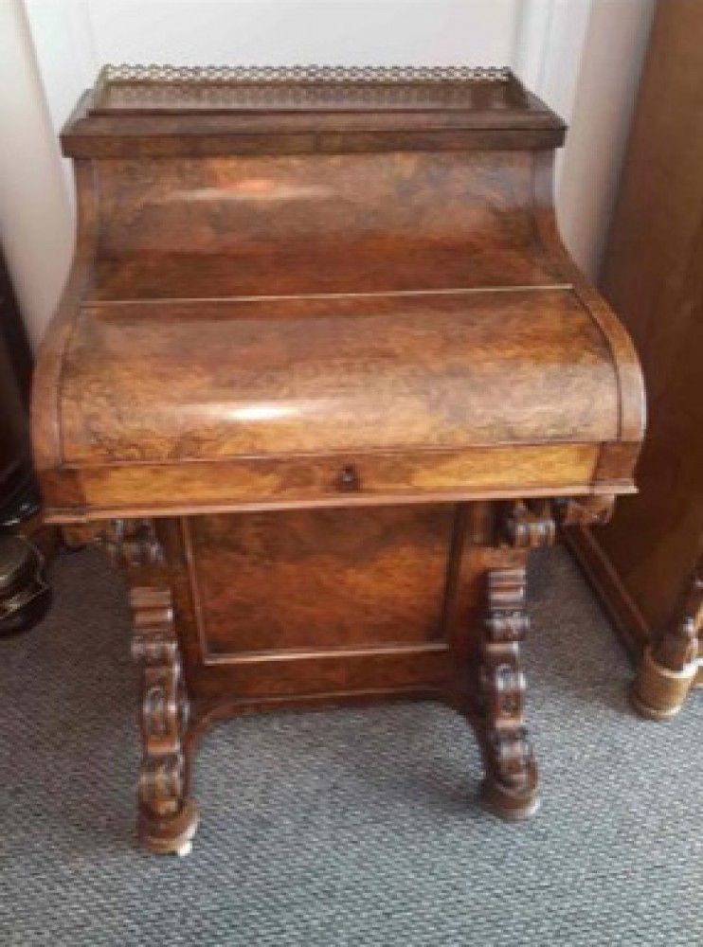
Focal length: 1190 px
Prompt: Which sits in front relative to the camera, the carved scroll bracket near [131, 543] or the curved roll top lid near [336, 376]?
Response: curved roll top lid

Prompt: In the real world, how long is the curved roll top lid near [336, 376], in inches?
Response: 20.6

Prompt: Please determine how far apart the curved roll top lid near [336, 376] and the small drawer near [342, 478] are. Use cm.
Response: 10.1

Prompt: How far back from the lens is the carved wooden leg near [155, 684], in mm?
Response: 1407

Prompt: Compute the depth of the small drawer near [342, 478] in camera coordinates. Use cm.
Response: 115.2

